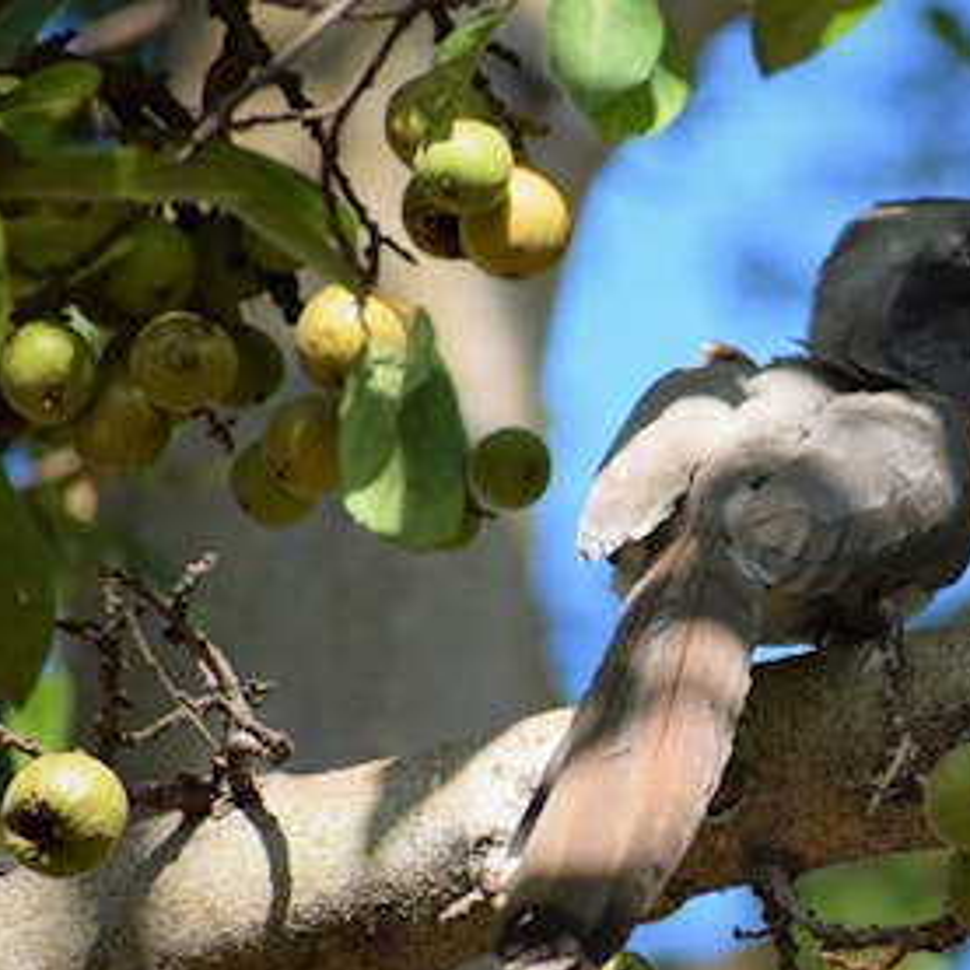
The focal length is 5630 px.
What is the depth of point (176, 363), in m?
4.766
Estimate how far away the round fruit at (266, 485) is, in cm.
512.1
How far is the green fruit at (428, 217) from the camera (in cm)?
472.7
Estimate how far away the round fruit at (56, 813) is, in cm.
445.7
